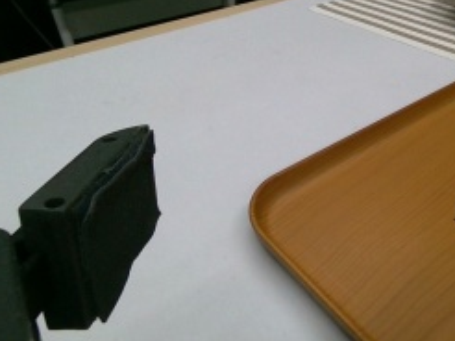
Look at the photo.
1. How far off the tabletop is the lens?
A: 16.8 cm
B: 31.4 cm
A
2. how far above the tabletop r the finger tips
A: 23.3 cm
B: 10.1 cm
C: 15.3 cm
B
